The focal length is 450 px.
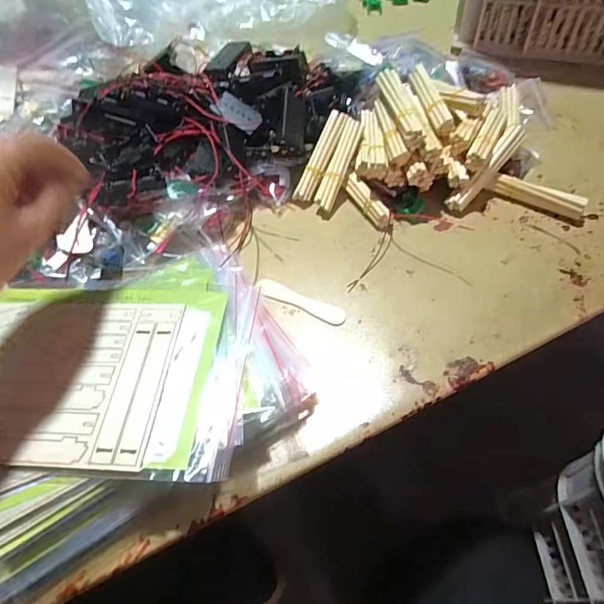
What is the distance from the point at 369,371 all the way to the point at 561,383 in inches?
52.33

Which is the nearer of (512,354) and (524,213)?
(512,354)

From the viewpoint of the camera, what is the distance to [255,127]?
483 mm

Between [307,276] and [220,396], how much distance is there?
0.168 m

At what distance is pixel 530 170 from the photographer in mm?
494

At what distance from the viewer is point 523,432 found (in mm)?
1506

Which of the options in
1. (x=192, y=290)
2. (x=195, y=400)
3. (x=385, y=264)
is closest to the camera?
(x=195, y=400)

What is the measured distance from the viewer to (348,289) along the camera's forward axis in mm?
426

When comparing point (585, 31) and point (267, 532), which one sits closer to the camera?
point (585, 31)

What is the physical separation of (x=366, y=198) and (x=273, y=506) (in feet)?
2.353

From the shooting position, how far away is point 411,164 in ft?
1.440

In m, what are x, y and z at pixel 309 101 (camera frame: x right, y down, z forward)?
(0.008, -0.220, 0.496)

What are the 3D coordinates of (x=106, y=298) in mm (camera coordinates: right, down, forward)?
(-160, -3, 372)

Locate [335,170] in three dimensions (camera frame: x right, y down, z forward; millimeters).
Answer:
(35, -140, 479)

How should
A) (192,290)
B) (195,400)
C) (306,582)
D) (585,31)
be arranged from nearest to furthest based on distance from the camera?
1. (195,400)
2. (192,290)
3. (585,31)
4. (306,582)

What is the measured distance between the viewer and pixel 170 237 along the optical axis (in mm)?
450

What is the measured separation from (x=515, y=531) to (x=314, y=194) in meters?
0.475

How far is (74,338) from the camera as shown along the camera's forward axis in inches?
13.64

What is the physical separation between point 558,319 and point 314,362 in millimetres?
213

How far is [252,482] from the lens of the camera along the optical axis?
0.334 metres

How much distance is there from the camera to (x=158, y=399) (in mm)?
313

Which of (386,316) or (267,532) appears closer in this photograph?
(386,316)

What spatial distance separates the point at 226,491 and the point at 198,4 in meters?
0.594
